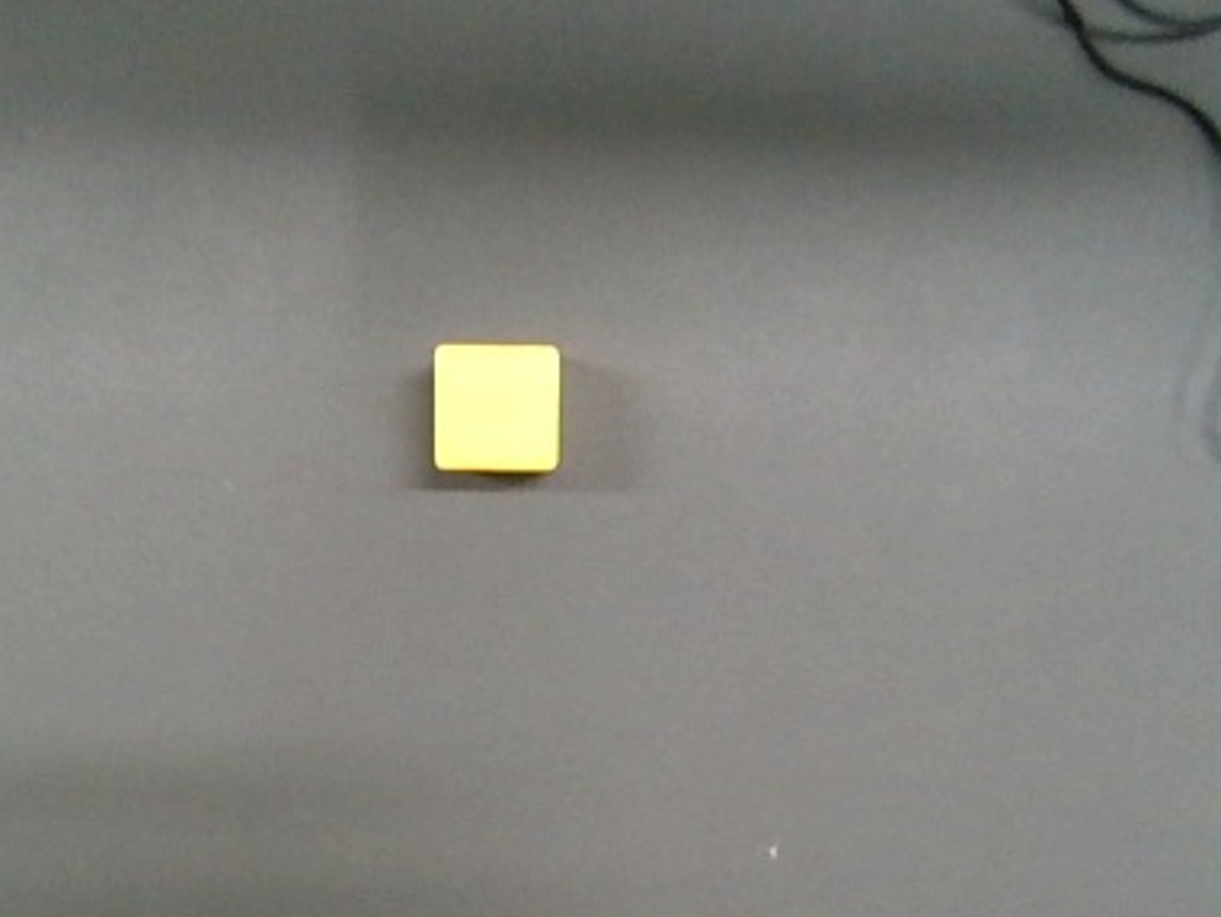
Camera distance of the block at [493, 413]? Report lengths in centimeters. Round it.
I'd estimate 51 centimeters.
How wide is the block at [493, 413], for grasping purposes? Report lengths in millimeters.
52 millimeters wide.
